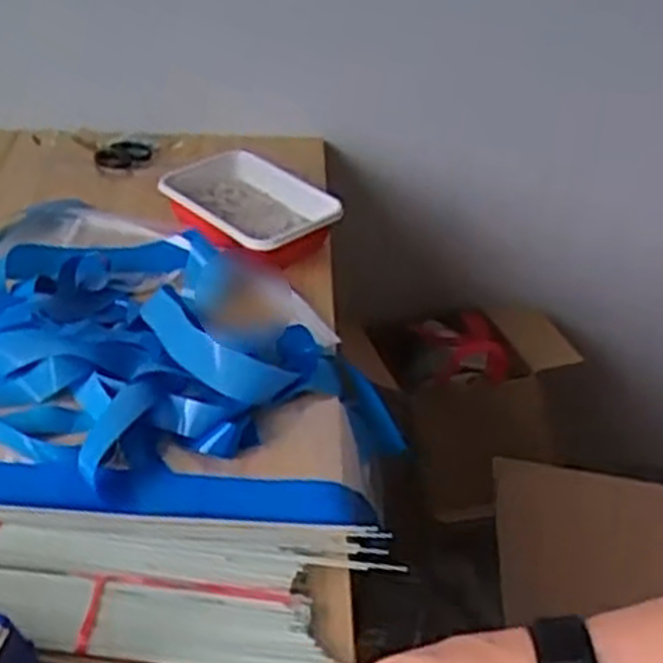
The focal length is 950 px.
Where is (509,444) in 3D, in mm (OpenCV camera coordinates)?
(210, 134, 1161)

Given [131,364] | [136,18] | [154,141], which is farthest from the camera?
[154,141]

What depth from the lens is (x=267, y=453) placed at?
0.711m

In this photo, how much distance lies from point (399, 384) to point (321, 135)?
0.302 meters

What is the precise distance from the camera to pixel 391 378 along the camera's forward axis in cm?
108.5

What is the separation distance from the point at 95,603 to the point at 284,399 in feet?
0.747

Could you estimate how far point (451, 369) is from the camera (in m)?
1.103

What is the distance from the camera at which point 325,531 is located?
0.637 metres

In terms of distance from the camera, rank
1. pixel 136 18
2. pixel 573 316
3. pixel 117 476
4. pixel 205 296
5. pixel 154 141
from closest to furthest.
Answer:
pixel 117 476 < pixel 205 296 < pixel 136 18 < pixel 154 141 < pixel 573 316

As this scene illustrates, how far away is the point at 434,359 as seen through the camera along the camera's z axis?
117.2cm

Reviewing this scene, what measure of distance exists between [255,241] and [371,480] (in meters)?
0.246

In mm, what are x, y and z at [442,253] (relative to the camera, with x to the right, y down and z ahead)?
(133, -94, 1175)

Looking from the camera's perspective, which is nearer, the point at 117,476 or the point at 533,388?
the point at 117,476

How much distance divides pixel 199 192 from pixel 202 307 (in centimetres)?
19.1

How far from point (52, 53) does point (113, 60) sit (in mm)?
104

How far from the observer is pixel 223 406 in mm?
709

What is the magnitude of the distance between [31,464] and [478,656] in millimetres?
390

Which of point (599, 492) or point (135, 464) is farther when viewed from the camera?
point (599, 492)

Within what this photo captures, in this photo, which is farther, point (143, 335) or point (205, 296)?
point (205, 296)

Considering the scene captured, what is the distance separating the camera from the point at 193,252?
855 mm

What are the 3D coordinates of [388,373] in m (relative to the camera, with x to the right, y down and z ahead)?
(0.063, 0.047, 1.086)

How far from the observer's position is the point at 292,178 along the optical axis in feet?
3.125

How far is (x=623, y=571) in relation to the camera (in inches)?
43.71
